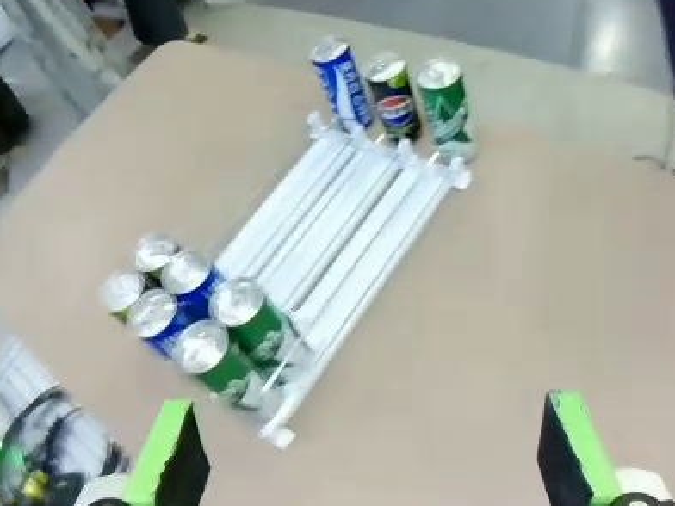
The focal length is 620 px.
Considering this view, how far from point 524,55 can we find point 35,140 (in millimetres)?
2377

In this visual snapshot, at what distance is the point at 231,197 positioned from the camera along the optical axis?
0.842 metres

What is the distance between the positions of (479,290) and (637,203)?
0.206 m

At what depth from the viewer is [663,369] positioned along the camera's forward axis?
535mm

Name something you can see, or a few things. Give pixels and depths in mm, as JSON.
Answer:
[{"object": "rack", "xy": [348, 233], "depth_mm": 739}]

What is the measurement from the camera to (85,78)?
239.5 centimetres

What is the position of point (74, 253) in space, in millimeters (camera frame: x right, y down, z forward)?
(-397, 5, 891)

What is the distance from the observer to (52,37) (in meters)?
2.208

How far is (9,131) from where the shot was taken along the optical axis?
8.869 ft

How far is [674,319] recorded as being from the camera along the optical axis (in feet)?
1.830

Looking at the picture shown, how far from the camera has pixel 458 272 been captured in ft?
2.196

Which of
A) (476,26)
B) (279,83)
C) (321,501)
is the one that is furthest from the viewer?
(476,26)

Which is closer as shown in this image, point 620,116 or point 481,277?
point 481,277

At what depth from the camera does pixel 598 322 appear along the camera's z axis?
0.585 m

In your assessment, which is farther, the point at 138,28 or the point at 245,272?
the point at 138,28

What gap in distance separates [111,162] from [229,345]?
0.571 meters

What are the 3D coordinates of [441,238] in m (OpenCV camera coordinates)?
(0.117, -0.016, 0.700)

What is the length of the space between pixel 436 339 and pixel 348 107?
1.114 feet
